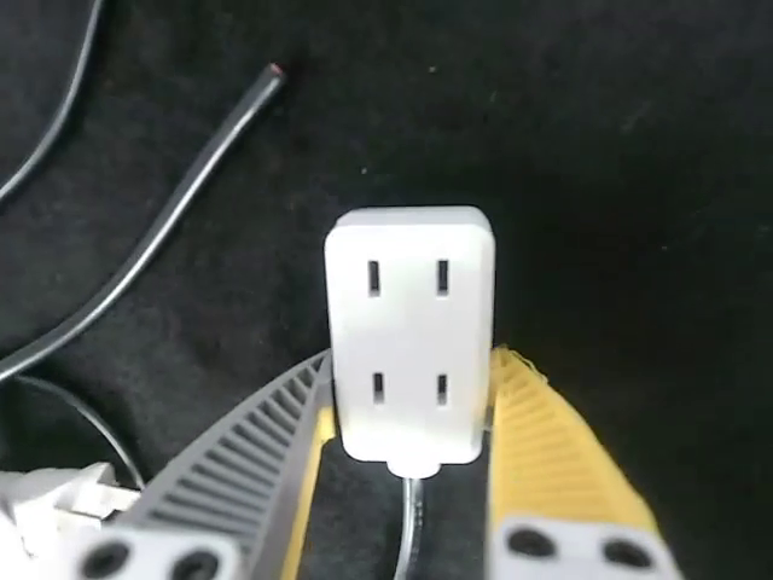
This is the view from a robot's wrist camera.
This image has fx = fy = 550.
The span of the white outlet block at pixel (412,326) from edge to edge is 3 centimetres.
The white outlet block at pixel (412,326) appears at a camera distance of 10 centimetres.
